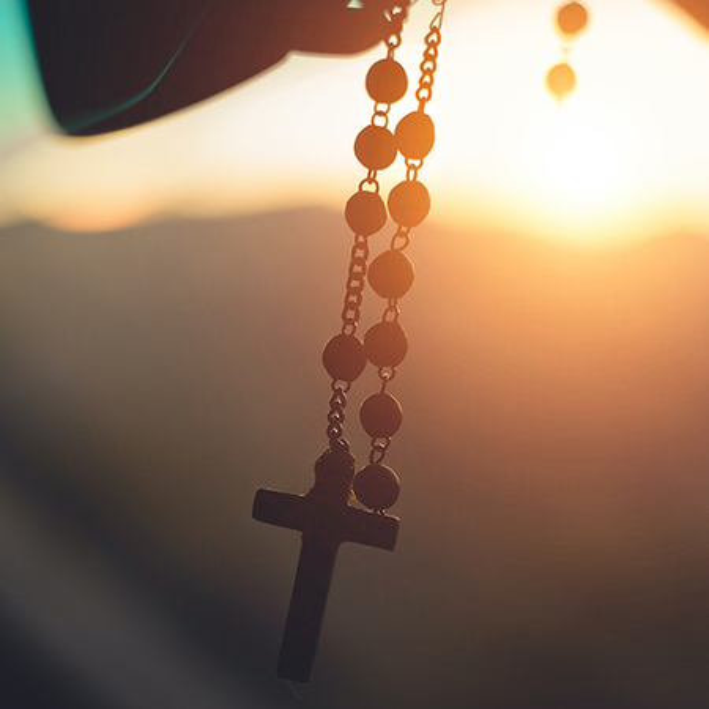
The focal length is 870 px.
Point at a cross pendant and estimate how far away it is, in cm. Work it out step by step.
Location: (319, 550)
Endpoints: (292, 678), (339, 451)
Size in pixels = √((339 − 292)² + (678 − 451)²) = 232 px
Real size ≈ 4.2 cm
Distance from the camera = focal length × real size / size in pixels = 870 × 4.2 / 232 = 15.8 cm
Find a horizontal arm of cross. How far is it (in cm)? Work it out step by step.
Location: (326, 519)
Endpoints: (254, 503), (396, 534)
Size in pixels = √((396 − 254)² + (534 − 503)²) = 145 px
Real size ≈ 2.6 cm
Distance from the camera = focal length × real size / size in pixels = 870 × 2.6 / 145 = 15.6 cm
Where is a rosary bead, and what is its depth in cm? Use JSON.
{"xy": [377, 487], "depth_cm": 15.5}
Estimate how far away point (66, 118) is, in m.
0.19
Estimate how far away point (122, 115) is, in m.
0.18
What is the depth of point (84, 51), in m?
0.18
